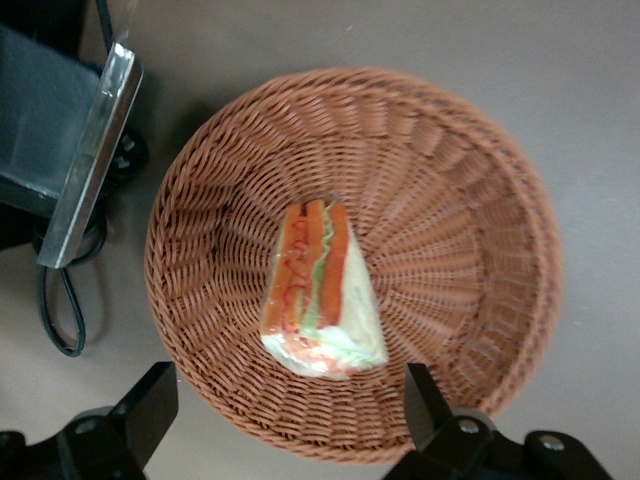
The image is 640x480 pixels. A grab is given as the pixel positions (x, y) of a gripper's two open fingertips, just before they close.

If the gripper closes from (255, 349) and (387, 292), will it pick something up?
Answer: Yes

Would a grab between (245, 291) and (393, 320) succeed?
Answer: Yes

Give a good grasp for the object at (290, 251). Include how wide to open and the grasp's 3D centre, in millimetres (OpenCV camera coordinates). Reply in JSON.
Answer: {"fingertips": [[252, 317], [375, 289]], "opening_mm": 76, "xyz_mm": [-6, 34, 229]}

